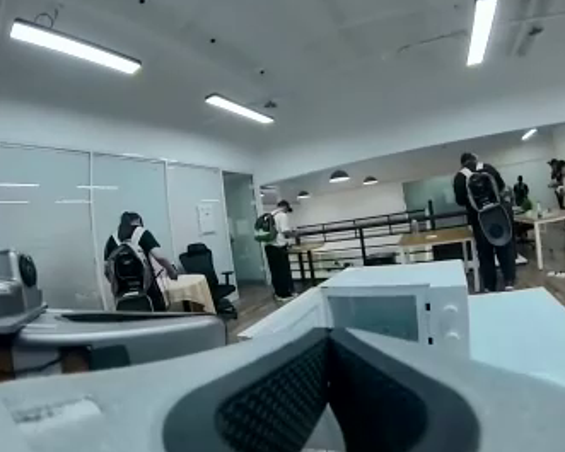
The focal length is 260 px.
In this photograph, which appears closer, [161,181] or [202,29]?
[202,29]

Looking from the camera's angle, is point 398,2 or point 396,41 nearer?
point 398,2

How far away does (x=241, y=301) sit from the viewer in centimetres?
430.7

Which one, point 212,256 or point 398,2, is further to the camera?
point 212,256

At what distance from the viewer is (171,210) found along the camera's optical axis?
3724 millimetres

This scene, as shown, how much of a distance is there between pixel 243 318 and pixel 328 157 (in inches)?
119.48

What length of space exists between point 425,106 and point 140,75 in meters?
4.424

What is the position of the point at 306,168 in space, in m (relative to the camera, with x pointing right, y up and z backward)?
(0.439, 1.099, -4.782)

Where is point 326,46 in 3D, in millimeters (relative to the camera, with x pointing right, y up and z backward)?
(559, 2565, -3131)

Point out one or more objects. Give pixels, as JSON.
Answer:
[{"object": "microwave", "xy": [398, 307]}]

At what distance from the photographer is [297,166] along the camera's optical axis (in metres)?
4.876

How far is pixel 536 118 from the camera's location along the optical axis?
8.392 ft

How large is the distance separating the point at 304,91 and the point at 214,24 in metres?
2.295

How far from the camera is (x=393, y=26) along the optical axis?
260.4 cm

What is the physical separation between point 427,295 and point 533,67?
189.43 inches

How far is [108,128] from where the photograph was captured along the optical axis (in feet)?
9.966

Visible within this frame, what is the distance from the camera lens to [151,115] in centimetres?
354.7

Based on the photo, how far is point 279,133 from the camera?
504.0cm
